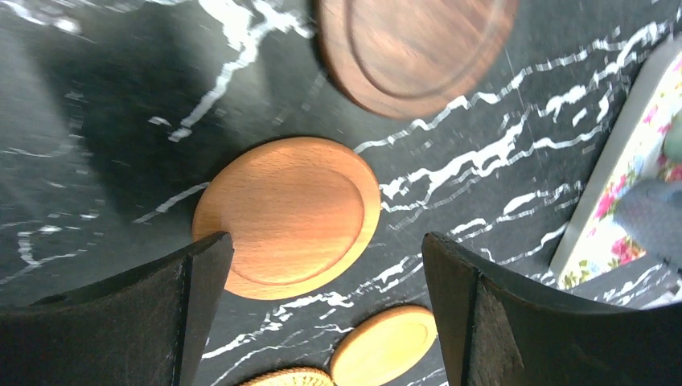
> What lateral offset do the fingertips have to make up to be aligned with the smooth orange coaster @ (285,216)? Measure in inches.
0.7 inches left
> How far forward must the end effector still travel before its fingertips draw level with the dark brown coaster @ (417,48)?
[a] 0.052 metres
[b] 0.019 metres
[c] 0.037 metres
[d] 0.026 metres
a
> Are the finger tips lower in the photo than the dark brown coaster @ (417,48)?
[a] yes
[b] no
a
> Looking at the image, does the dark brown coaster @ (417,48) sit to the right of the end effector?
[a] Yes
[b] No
a
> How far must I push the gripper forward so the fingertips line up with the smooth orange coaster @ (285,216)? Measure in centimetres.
1.1 centimetres
